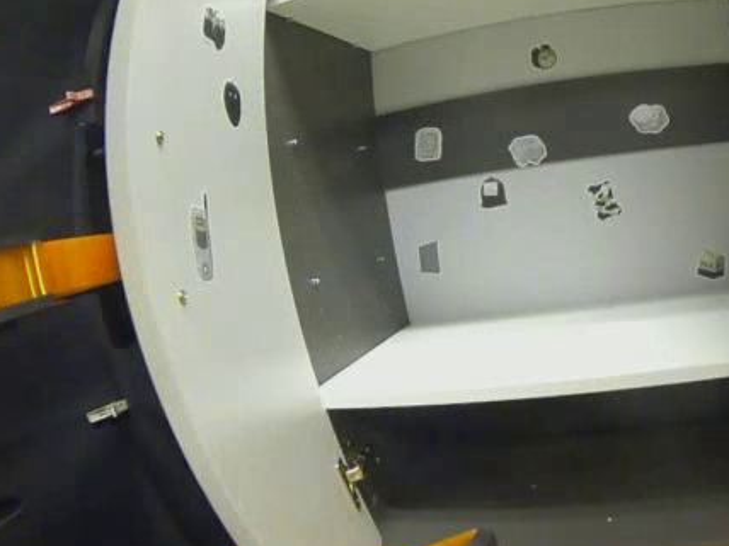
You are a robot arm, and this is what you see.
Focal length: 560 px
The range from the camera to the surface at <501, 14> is 0.638 meters.
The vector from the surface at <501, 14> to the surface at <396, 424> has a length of 0.633 meters.
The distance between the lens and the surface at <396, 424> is 0.719 meters.
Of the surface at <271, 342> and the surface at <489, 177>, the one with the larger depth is the surface at <489, 177>.
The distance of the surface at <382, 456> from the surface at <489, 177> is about 0.434 meters.
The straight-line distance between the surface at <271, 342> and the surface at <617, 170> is 0.479 meters.
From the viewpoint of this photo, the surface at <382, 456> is 0.664 meters away.
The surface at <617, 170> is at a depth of 0.629 meters.
